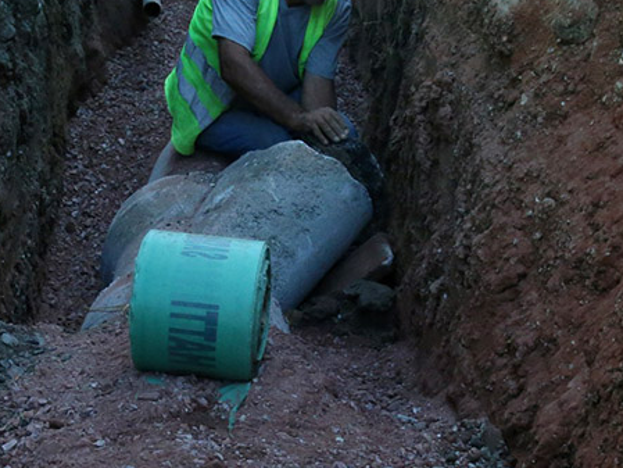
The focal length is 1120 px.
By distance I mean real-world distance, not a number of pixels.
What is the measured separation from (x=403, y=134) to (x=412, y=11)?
697mm

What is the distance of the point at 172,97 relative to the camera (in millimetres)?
6129

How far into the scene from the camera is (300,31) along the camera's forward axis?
19.5ft

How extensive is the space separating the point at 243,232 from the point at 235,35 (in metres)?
1.33

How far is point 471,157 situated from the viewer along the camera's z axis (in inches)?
167

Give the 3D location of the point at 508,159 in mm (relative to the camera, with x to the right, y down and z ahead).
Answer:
(654, -251, 3893)

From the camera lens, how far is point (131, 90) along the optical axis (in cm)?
803

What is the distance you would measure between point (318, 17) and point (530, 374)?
9.99ft

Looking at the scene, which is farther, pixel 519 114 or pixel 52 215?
pixel 52 215

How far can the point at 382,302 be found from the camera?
4.86 meters

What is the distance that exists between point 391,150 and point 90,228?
6.04 feet

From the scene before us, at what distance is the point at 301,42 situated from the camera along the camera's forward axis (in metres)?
5.95

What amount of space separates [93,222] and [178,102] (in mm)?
901

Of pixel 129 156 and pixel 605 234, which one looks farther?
pixel 129 156

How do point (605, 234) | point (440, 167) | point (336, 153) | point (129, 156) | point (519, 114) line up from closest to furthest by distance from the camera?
1. point (605, 234)
2. point (519, 114)
3. point (440, 167)
4. point (336, 153)
5. point (129, 156)

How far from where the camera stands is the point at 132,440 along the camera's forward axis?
333 centimetres

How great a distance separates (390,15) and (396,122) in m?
1.08

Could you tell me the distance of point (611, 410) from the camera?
9.32ft

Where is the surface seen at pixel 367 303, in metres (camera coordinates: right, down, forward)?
(0.23, 0.30, 4.86)

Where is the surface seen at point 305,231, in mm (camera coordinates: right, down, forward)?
(-30, -12, 4996)

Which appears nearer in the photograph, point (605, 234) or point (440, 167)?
point (605, 234)

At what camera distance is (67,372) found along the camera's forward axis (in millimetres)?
3802

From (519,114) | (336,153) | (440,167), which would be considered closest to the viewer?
(519,114)
